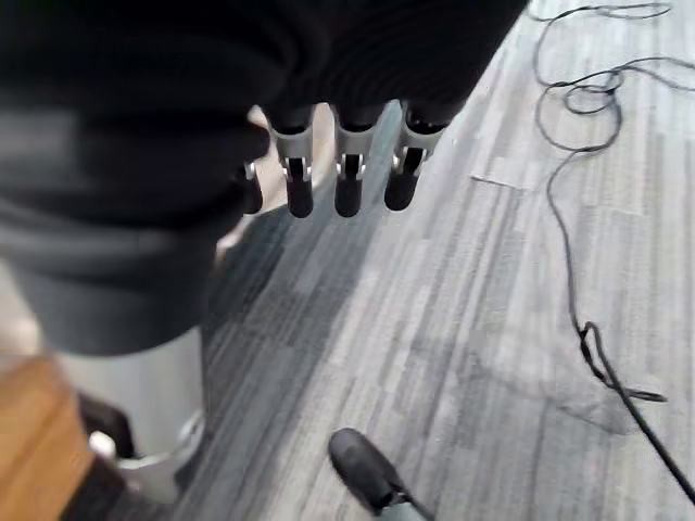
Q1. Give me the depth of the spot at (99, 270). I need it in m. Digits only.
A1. 0.061

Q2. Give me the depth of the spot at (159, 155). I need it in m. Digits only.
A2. 0.056

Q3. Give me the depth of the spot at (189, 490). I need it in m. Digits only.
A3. 0.539

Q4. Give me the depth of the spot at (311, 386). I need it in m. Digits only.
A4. 0.581

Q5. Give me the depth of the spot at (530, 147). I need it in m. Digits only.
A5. 0.758

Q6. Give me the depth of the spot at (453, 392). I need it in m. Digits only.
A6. 0.557

